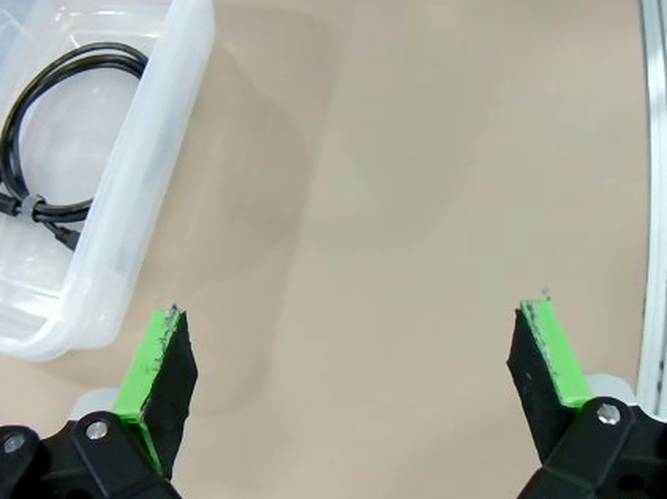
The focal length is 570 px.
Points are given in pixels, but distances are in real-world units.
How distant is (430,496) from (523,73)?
13.35 inches

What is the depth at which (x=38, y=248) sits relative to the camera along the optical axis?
41.0 cm

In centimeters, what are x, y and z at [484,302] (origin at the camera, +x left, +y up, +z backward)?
(-10.6, -3.8, -39.4)

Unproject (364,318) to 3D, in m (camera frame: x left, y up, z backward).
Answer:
(-0.021, -0.048, -0.396)

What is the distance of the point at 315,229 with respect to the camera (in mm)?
416

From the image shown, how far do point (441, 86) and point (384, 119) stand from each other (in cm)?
5.6

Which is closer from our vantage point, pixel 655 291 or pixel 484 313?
pixel 484 313

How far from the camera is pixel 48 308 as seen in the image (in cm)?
39.4

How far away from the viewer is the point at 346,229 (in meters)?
0.415

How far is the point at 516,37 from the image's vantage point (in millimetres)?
456

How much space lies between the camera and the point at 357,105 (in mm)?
443

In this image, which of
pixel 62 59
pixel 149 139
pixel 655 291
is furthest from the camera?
pixel 655 291

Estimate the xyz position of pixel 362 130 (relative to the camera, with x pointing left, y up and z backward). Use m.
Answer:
(-0.022, 0.092, -0.437)

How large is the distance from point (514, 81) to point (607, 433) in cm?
40.4

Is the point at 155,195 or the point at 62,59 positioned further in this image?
the point at 62,59

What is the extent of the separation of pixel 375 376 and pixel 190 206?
187 mm

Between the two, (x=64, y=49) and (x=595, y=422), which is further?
(x=64, y=49)

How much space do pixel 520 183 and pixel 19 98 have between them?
0.414 meters

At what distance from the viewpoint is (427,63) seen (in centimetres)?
45.1

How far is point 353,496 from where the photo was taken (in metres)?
0.362

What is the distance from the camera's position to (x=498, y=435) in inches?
14.50

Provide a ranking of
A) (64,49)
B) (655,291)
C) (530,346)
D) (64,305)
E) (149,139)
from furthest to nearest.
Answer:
1. (655,291)
2. (64,49)
3. (149,139)
4. (64,305)
5. (530,346)

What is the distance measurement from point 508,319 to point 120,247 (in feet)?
0.881
